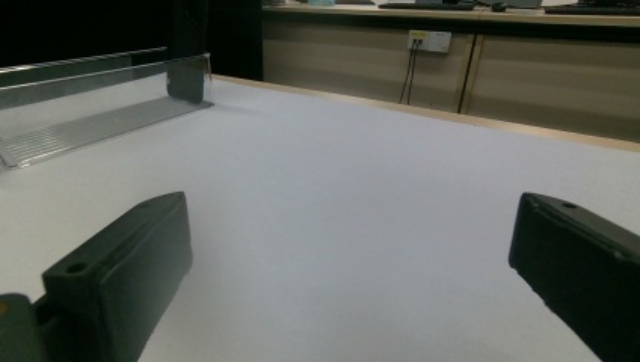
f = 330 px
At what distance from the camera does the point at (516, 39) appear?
128.0 cm
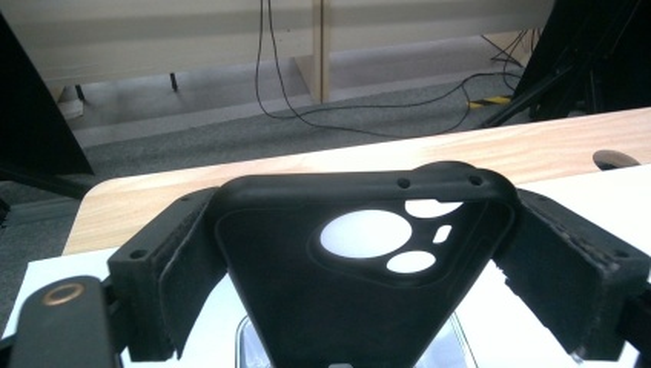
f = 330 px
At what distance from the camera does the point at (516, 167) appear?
35.5 cm
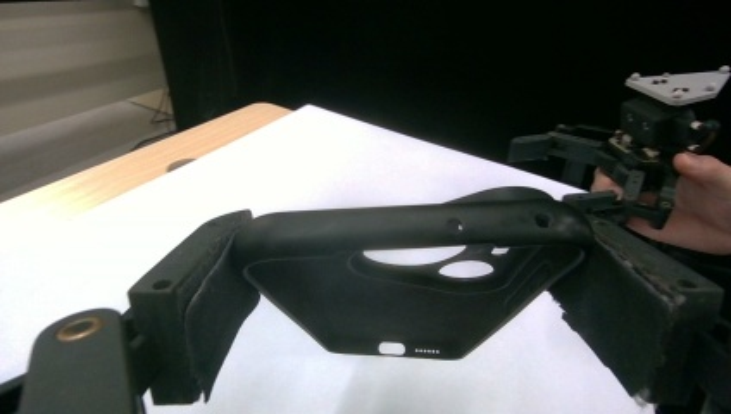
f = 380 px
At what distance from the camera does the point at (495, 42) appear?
87.8 cm
